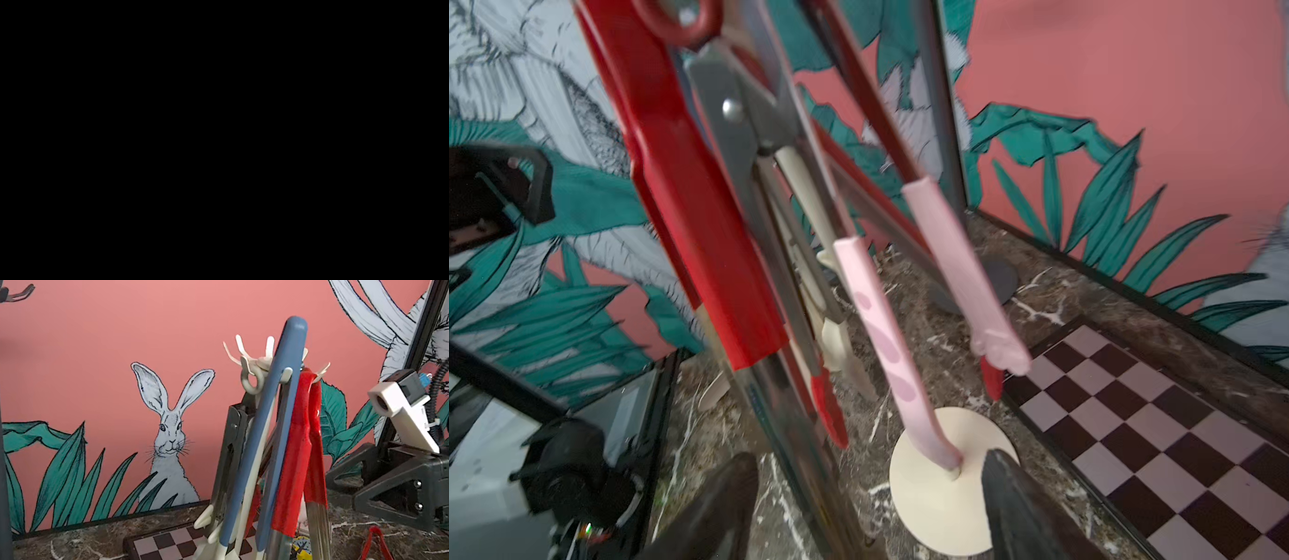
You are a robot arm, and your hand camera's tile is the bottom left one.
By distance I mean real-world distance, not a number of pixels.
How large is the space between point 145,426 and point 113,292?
0.23 metres

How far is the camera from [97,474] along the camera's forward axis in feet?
2.22

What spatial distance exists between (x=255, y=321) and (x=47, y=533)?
537 mm

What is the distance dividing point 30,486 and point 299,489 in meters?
0.54

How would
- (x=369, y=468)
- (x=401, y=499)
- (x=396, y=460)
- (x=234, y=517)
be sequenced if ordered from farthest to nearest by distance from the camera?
(x=369, y=468) → (x=396, y=460) → (x=401, y=499) → (x=234, y=517)

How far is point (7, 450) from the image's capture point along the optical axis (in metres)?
0.59

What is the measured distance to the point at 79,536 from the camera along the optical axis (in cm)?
63.9

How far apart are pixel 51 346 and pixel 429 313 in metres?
0.88

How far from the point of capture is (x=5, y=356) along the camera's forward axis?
0.54 metres

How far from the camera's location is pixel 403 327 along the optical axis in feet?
2.88

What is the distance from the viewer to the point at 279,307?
70.9 centimetres

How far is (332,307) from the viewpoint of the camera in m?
0.77

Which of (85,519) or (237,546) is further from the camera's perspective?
(85,519)

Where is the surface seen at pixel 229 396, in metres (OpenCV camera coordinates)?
(0.014, -0.049, 0.741)

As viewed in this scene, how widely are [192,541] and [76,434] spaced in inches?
10.69

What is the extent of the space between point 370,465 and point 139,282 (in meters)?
0.45

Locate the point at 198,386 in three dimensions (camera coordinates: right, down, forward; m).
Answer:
(-0.051, -0.064, 0.699)

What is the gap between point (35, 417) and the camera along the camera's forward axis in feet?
1.94

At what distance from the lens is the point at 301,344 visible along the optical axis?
241 mm

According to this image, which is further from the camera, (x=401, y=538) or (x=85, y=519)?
(x=401, y=538)

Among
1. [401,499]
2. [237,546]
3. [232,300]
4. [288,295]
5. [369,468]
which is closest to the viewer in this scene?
[237,546]

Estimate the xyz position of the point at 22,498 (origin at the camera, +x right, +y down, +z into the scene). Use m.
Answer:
(-0.350, 0.129, 0.632)

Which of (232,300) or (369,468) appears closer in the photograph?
(369,468)
